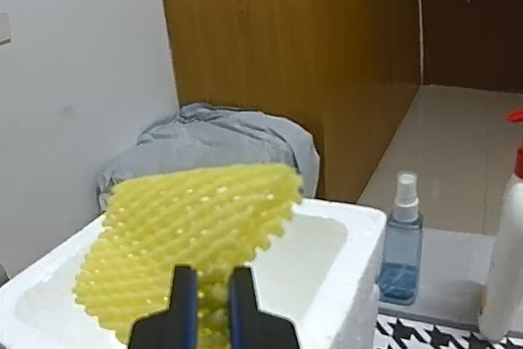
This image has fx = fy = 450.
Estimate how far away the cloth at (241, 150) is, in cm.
149.9
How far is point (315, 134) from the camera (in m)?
1.502
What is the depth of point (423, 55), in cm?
345.5
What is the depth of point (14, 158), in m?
1.169
